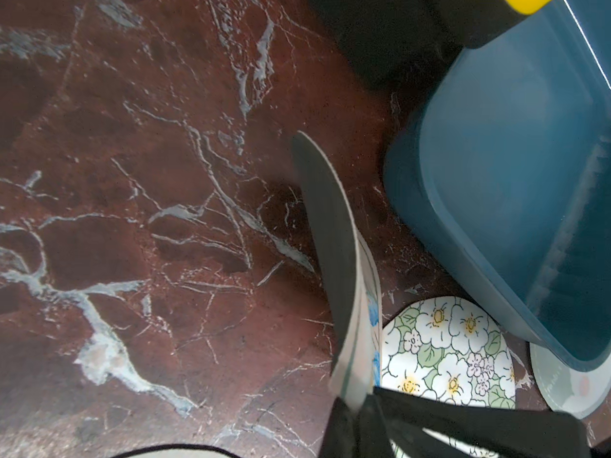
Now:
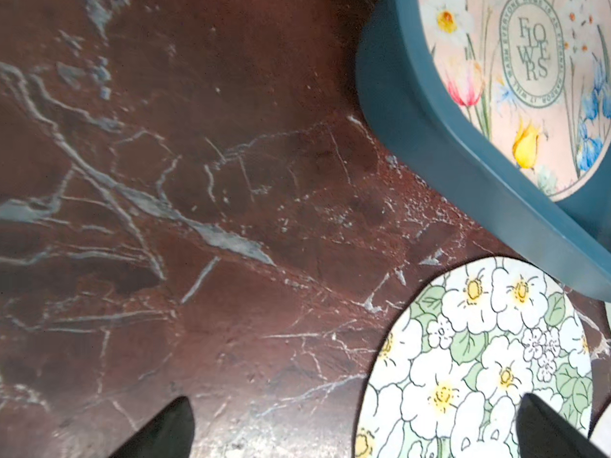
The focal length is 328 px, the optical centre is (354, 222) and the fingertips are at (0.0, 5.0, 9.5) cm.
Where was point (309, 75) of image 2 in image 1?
[354, 158]
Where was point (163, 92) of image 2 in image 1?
[270, 156]
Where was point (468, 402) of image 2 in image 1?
[424, 396]
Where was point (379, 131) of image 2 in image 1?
[391, 199]
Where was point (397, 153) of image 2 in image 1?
[400, 215]
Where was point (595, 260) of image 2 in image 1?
[517, 310]
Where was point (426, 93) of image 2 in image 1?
[425, 182]
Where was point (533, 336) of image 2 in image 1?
[475, 359]
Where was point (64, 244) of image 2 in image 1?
[201, 235]
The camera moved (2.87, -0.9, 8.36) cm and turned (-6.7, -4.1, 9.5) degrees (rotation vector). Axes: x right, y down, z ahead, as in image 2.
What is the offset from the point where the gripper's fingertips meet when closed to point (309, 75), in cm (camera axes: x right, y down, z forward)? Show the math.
In image 1: (354, 158)
Lens distortion: small
With the camera's turn undone = (354, 158) rotated by (6.7, 4.1, -9.5) degrees = (364, 116)
Parallax in x = 364 − 309 = 55 px
Pixels from centre = 364 − 354 = 10 px
Depth = (focal length × move right − pixels from centre × move ahead) ÷ parallax = (328 × 2.87 − 10 × 8.36) ÷ 55 = (941.36 − 83.6) ÷ 55 = 857.76 ÷ 55 = 15.6 cm
Right of the camera ≈ -2.1 cm
Down from the camera ≈ -6.6 cm
From the fingertips = (right, down, depth) − fingertips = (-2.1, -6.6, 15.6) − (0.0, 5.0, 9.5) = (-2.1, -11.6, 6.1) cm
If I closed now, would that point be between the fingertips? no
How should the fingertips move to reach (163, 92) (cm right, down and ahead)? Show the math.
In image 1: (270, 156)
Lens distortion: small
With the camera's turn undone = (270, 156) rotated by (6.7, 4.1, -9.5) degrees = (280, 130)
Parallax in x = 280 − 163 = 117 px
Pixels from centre = 280 − 354 = -74 px
Depth = (focal length × move right − pixels from centre × move ahead) ÷ parallax = (328 × 2.87 − (-74) × 8.36) ÷ 117 = (941.36 − (-618.64)) ÷ 117 = 1560 ÷ 117 = 13.3 cm
Right of the camera ≈ -7.8 cm
Down from the camera ≈ -5.0 cm
From the fingertips = (right, down, depth) − fingertips = (-7.8, -5.0, 13.3) − (0.0, 5.0, 9.5) = (-7.8, -10.0, 3.8) cm
If I closed now, would that point be between the fingertips? no
